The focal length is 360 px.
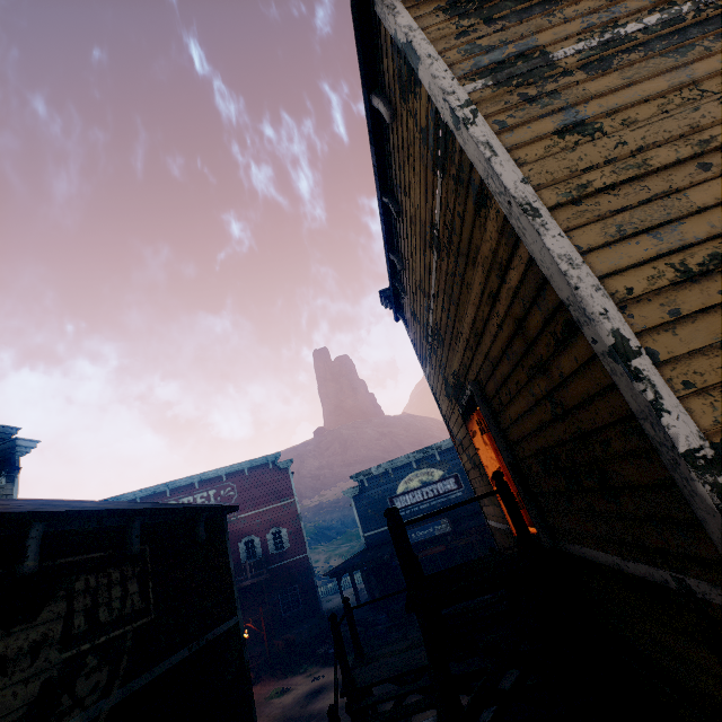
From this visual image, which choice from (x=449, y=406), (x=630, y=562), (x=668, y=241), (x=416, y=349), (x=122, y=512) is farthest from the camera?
(x=416, y=349)

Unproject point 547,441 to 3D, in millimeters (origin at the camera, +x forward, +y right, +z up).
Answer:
(3633, 1879, -812)

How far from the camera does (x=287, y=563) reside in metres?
26.5

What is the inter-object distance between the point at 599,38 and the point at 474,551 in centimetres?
2413

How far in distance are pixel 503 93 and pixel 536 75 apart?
0.32 meters

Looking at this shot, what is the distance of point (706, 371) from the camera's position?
207 centimetres

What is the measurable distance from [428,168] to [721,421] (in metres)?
3.68

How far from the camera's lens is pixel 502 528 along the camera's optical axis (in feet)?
24.2

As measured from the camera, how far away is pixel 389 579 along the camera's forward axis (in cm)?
2273

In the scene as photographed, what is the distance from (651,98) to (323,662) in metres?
24.2

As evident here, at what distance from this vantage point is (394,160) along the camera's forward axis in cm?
560

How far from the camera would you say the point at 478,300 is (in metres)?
4.12

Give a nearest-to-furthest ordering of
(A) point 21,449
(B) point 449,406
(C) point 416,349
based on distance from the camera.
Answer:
(B) point 449,406, (C) point 416,349, (A) point 21,449

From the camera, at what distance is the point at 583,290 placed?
2.33 metres

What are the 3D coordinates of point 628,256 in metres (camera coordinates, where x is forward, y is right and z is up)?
(2.39, 1.77, 0.69)

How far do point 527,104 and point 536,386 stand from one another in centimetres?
245

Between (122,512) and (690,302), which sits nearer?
(690,302)

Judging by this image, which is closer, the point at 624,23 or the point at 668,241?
the point at 668,241

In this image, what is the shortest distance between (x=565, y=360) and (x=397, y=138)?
3.98 m

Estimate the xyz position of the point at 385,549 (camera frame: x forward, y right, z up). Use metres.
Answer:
(22.16, 1.49, -11.60)

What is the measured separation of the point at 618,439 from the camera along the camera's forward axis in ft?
8.07

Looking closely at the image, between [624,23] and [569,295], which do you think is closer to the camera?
[569,295]

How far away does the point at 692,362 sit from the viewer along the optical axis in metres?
2.10
